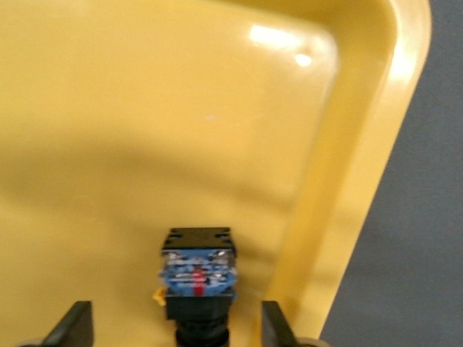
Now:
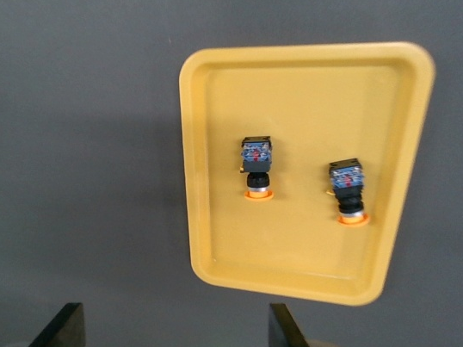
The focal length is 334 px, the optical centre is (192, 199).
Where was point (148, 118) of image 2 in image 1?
out of view
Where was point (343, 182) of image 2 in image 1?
[188, 285]
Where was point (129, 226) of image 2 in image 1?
out of view
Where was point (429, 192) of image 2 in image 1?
[360, 322]
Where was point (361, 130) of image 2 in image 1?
[246, 164]
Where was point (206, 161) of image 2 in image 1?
out of view
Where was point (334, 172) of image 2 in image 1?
[170, 255]
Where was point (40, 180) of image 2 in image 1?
out of view
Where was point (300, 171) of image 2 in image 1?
[106, 236]
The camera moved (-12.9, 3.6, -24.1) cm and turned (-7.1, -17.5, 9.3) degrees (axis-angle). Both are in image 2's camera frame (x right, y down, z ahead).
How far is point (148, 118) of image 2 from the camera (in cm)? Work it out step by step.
In image 1: out of view, so can't triangulate
Depth ≈ 46.4 cm
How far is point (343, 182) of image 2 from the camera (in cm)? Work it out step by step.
In image 1: (188, 285)
Lens distortion: small
Without the rotation = (188, 285) rotated by (7.1, 17.5, -9.3) degrees = (303, 236)
Parallax in y = 236 − 182 = 54 px
Pixels from centre = 236 − 199 = 37 px
Depth = (focal length × move down − pixels from centre × move ahead) ÷ parallax = (334 × 3.6 − 37 × (-24.1)) ÷ 54 = (1202.4 − (-891.7)) ÷ 54 = 2094.1 ÷ 54 = 38.8 cm
